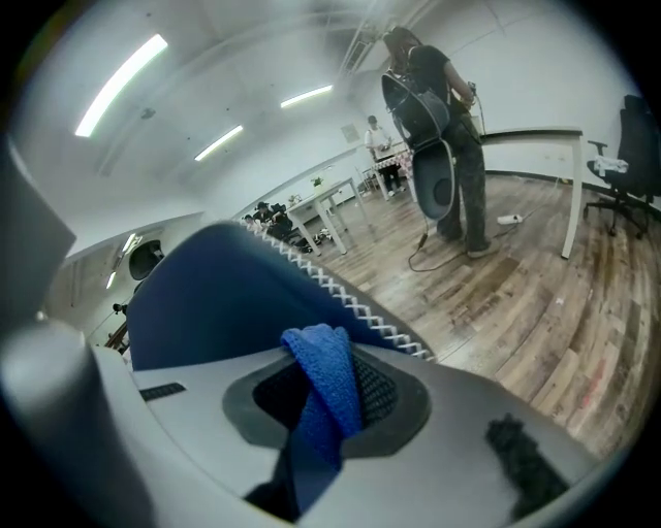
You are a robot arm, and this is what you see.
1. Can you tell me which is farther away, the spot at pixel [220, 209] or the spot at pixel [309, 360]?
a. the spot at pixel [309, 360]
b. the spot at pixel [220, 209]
b
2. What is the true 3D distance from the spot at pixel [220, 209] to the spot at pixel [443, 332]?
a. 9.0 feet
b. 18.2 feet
b
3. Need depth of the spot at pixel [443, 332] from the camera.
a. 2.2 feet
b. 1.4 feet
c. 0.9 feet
a
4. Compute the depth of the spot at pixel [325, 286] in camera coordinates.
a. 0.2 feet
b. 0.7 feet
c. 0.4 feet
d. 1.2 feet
c
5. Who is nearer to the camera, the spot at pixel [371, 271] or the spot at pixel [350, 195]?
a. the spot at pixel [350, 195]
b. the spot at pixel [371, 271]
b
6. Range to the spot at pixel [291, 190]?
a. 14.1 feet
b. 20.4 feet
a
